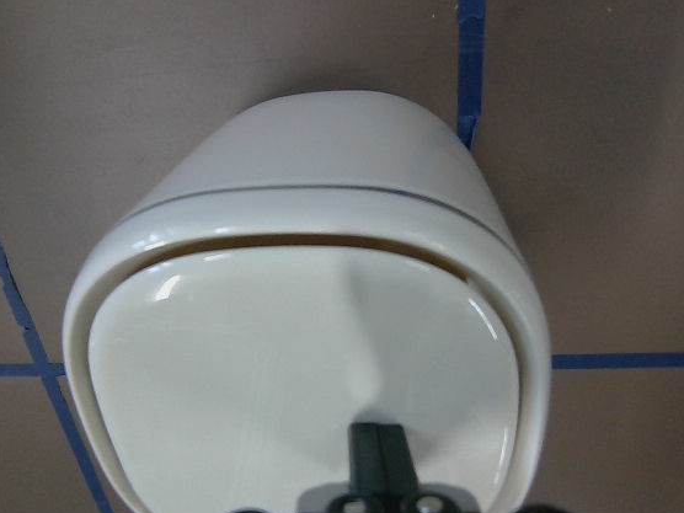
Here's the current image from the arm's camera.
Question: Can you see whether point 458,257 or point 469,413 is farther from the camera?
Answer: Between point 458,257 and point 469,413, the one lying at greater depth is point 469,413.

Question: Camera distance of the smooth lid seen at 283,378 (mm)?
Answer: The smooth lid seen at 283,378 has a depth from the camera of 143 mm.

Question: which is deeper point 394,23 or the thin tan slit seen at 308,240
Answer: Of the pair point 394,23 and the thin tan slit seen at 308,240, the one farther out is point 394,23.

Question: Which is at a greater distance from the camera, point 295,505 or point 455,51?
Answer: In terms of distance to the camera, between point 295,505 and point 455,51 the larger belongs to point 455,51.

